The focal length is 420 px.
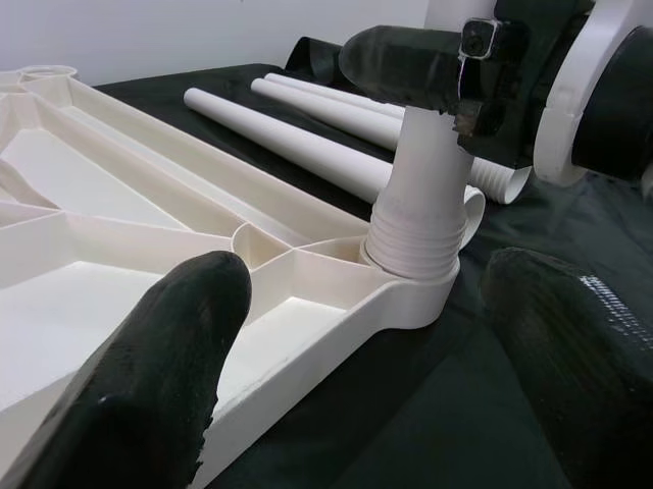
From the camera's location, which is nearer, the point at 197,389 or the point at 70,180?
the point at 197,389

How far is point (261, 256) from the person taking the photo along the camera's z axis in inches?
9.63

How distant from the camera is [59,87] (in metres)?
0.420

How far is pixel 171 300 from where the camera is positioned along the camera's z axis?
0.234 feet

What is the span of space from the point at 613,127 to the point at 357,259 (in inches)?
6.23

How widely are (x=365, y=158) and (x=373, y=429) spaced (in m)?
0.213

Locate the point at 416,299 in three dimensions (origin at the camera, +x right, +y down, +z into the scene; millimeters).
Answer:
(46, 30, 222)

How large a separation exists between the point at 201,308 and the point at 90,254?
0.198m

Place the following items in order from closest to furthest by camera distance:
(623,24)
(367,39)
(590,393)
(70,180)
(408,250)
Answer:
1. (590,393)
2. (623,24)
3. (367,39)
4. (408,250)
5. (70,180)

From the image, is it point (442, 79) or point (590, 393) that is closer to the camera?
point (590, 393)

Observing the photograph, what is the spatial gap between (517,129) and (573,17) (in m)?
0.032

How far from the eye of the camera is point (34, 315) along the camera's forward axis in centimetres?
20.2

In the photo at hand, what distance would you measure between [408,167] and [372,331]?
0.088 meters

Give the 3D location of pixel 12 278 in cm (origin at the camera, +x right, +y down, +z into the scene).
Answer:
(-16.7, 1.8, 21.7)

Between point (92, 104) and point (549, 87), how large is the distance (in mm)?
444

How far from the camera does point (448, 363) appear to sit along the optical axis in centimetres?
22.1

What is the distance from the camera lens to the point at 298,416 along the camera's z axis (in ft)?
0.610

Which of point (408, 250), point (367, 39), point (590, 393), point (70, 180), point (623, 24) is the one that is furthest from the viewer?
point (70, 180)

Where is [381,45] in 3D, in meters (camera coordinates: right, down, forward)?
(0.017, -0.069, 0.143)

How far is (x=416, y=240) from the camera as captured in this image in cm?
20.7

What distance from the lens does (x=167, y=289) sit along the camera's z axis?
0.074 m

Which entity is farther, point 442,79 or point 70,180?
point 70,180

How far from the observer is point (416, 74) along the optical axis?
0.441ft
